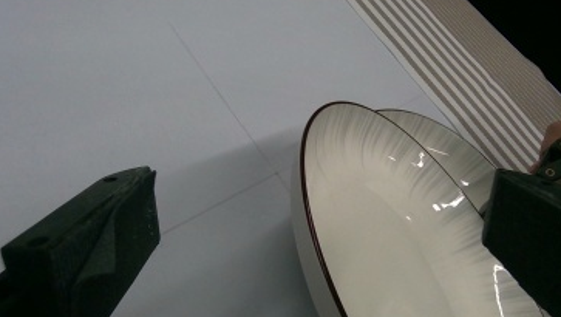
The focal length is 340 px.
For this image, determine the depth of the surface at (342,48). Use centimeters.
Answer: Seen from the camera, the surface at (342,48) lies at a depth of 32.6 centimeters.
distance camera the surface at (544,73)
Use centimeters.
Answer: The surface at (544,73) lies at roughly 54.3 centimeters from the camera.
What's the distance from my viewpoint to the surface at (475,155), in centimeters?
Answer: The depth of the surface at (475,155) is 25.3 centimeters.
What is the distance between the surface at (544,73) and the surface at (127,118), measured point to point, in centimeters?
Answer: The Euclidean distance from the surface at (544,73) to the surface at (127,118) measures 64.1 centimeters.
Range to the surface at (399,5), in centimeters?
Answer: From the viewpoint of this photo, the surface at (399,5) is 42.4 centimeters away.
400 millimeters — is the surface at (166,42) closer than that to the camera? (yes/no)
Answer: Yes.
